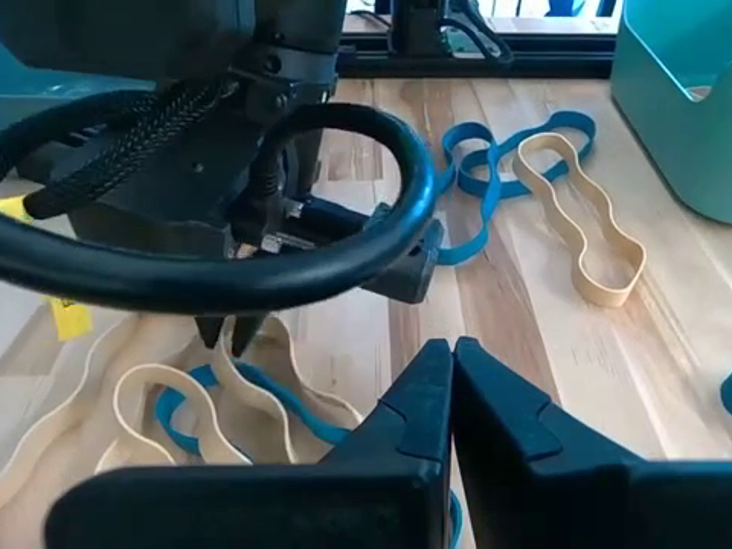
deeper of the spot at pixel (191, 324) and the spot at pixel (343, 266): spot at pixel (191, 324)
range to the spot at pixel (157, 366) (metres): 0.242
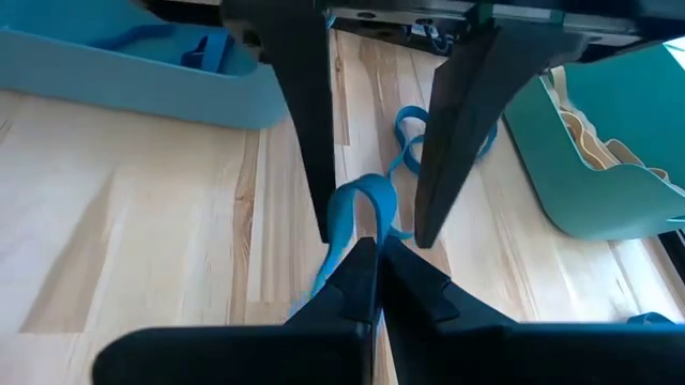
deeper of the spot at pixel (354, 125) and the spot at pixel (322, 106): spot at pixel (354, 125)
range to the spot at pixel (60, 196) (metres): 0.239
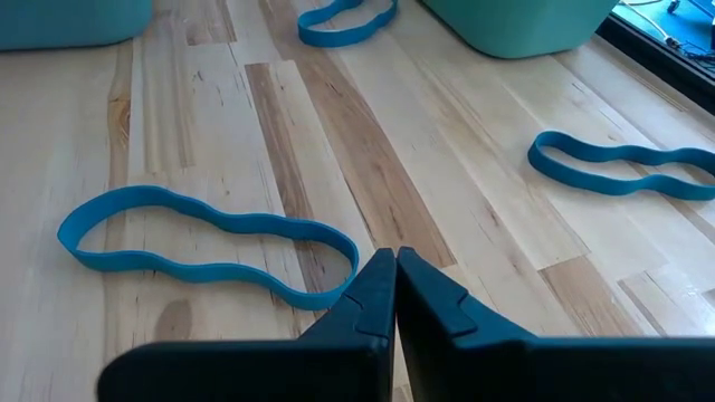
deeper of the spot at pixel (644, 293) and the spot at pixel (539, 204): spot at pixel (539, 204)
range to the spot at pixel (320, 307) (metres): 0.183
